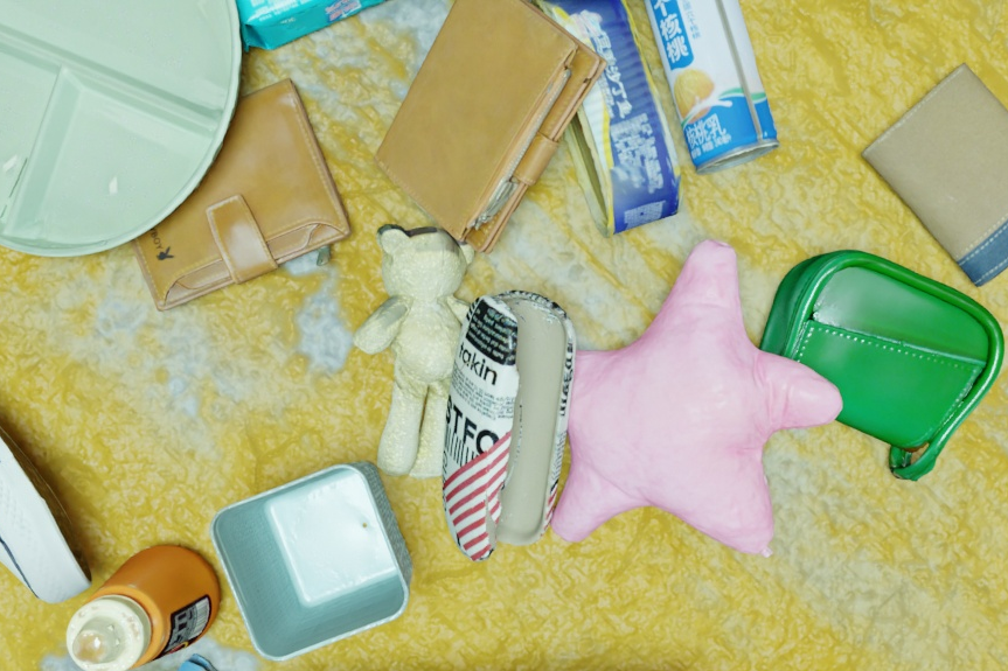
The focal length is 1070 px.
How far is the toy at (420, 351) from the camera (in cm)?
65.7
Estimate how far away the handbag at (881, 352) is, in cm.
65.7
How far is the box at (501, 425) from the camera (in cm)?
64.1
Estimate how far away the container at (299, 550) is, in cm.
63.1
